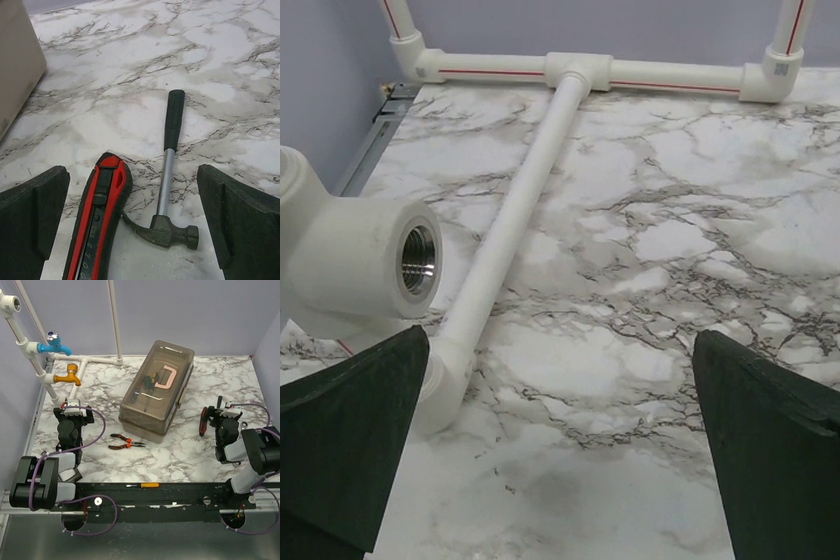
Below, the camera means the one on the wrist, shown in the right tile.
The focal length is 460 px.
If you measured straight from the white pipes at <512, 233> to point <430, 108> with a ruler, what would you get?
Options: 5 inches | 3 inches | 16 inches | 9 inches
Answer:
9 inches
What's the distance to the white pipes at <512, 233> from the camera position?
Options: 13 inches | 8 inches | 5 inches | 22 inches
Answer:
13 inches
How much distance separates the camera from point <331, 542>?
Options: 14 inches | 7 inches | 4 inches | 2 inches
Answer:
4 inches
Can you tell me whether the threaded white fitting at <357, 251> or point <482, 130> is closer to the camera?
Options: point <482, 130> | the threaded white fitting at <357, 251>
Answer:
the threaded white fitting at <357, 251>
